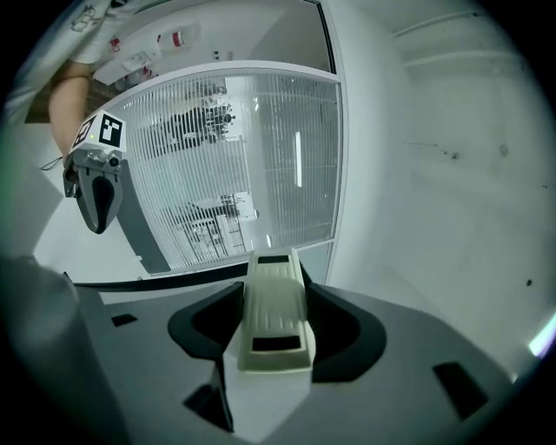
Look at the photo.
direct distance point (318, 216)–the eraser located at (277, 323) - 39.3 inches
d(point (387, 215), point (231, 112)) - 70.1 inches
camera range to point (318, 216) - 40.1 inches
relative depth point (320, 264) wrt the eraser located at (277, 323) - 47.1 inches
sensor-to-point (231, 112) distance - 22.6 inches
